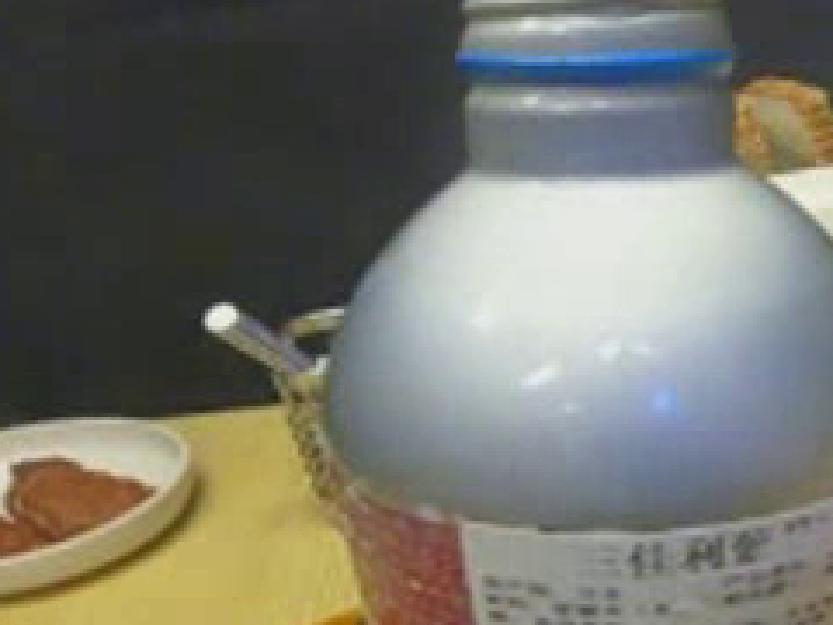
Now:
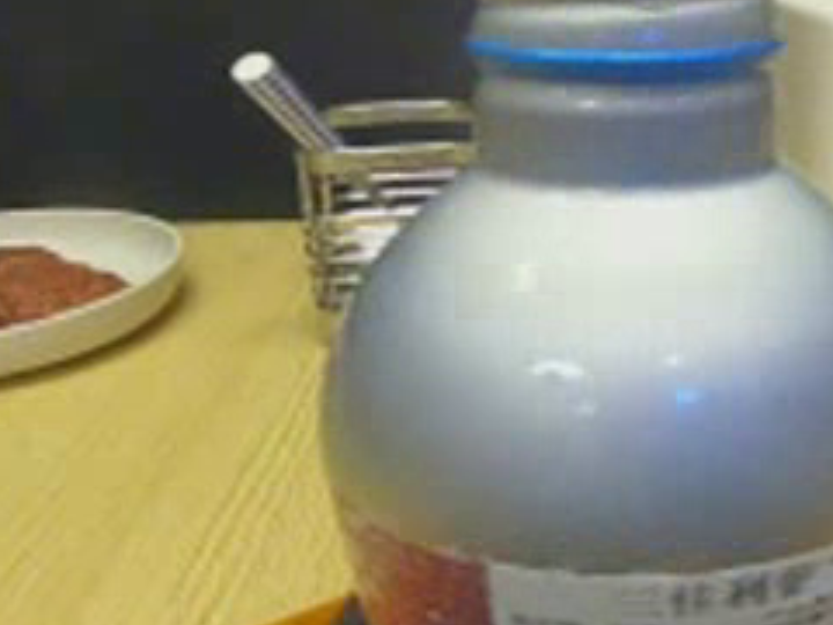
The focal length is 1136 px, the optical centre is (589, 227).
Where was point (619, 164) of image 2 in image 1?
moved
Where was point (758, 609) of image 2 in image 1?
moved
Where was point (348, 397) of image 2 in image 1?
moved
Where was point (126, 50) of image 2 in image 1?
[94, 284]
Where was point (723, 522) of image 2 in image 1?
moved
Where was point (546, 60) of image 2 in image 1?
moved
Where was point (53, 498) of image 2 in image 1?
out of view
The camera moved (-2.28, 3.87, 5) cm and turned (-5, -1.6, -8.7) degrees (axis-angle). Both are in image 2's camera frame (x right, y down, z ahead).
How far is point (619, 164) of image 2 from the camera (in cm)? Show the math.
Match in image 1: it moved, so can't triangulate
Depth ≈ 9.8 cm
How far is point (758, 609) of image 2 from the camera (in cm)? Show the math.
Match in image 1: it moved, so can't triangulate
Depth ≈ 9.7 cm
